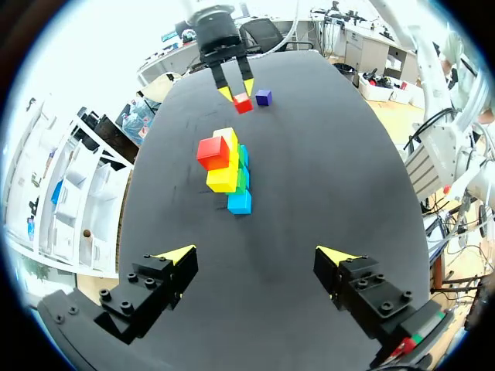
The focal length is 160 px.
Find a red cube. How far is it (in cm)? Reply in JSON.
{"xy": [213, 151], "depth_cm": 17.9}
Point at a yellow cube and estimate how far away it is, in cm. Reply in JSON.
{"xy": [220, 179], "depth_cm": 19.5}
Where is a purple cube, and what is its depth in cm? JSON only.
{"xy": [264, 96], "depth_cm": 34.2}
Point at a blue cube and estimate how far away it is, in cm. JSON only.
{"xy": [240, 202], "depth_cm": 24.1}
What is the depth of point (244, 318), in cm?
19.3
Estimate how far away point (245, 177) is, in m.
0.257
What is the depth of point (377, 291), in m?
0.043
